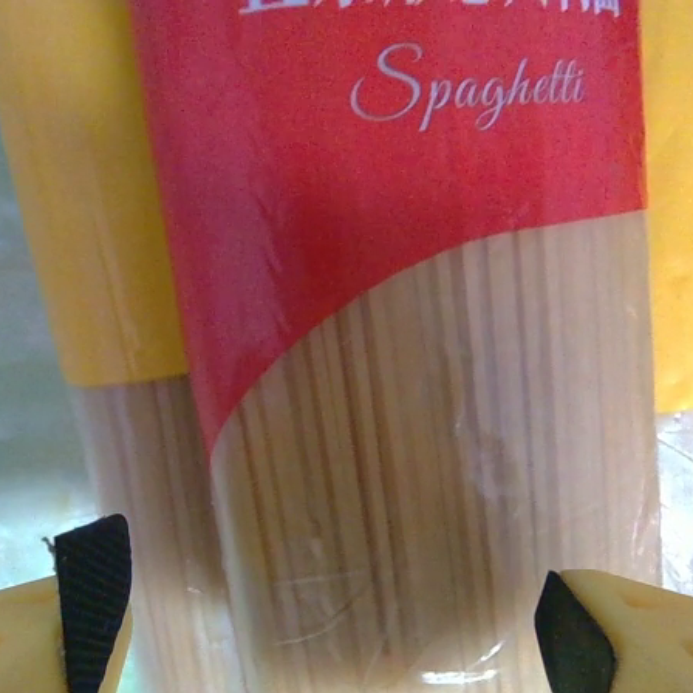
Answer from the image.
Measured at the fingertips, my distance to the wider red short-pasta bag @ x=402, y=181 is six centimetres.
